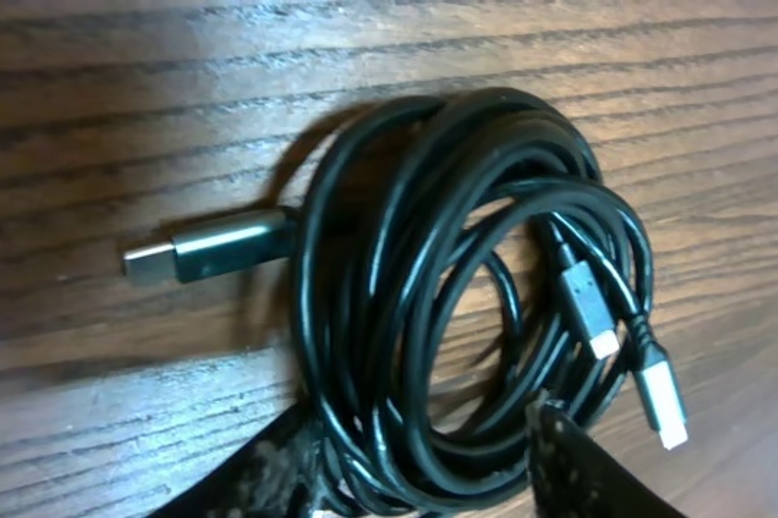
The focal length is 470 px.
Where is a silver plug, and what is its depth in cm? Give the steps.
Position in the image: (210, 246)
Endpoints: (206, 222), (219, 275)
Size in pixels = √((219 − 206)² + (275 − 222)²) = 55 px
Physical size ≈ 1.1 cm
Depth = focal length × physical size / size in pixels = 470 × 1.1 / 55 = 9.4 cm
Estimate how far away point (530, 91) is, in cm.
12.1
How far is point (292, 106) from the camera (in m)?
0.093
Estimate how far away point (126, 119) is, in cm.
8.0
